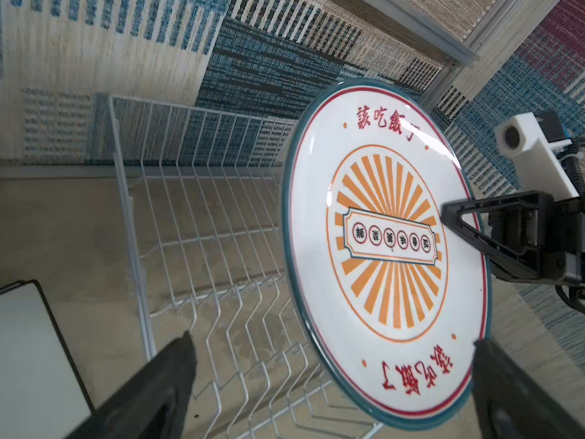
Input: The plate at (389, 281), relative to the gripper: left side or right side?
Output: For the plate at (389, 281), it's right.
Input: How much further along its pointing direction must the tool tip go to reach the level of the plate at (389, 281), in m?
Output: Around 0.09 m forward.
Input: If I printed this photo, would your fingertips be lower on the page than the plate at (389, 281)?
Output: Yes.
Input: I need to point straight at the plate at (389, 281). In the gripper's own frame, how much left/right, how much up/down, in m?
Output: You'd move 0.04 m right and 0.06 m down.
